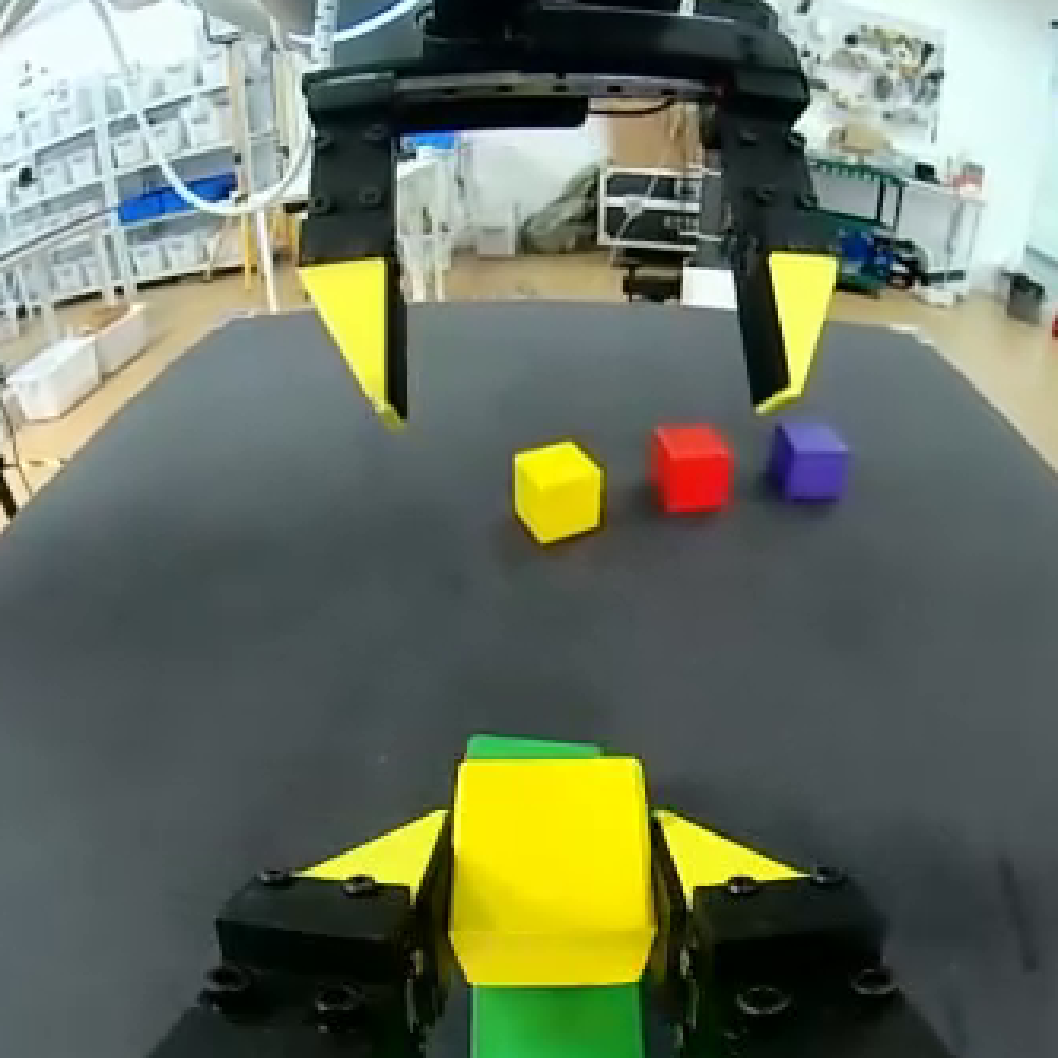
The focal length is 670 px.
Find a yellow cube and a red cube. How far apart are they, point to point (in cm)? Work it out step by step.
Yellow cube: at (560, 487), depth: about 28.8 cm
Red cube: at (687, 459), depth: about 30.6 cm
Offset across the image: about 6.1 cm
Depth offset = 30.6 - 28.8 = 1.8 cm
Distance = sqrt(offset across the image^2 + depth offset^2) = sqrt(6.1^2 + 1.8^2) = 6.4 cm
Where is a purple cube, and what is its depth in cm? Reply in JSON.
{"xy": [805, 465], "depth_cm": 32.1}
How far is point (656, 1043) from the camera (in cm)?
14.2
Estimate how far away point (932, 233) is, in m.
3.572
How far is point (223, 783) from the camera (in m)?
0.196
